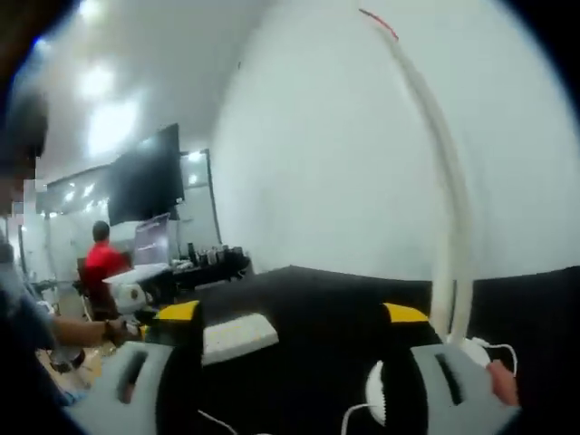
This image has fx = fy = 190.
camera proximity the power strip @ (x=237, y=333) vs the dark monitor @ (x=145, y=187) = The power strip
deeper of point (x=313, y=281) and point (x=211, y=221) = Point (x=211, y=221)
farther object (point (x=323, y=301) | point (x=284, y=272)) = Point (x=284, y=272)
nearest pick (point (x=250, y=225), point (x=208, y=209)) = Point (x=250, y=225)
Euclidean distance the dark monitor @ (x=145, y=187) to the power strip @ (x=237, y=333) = 0.797 m
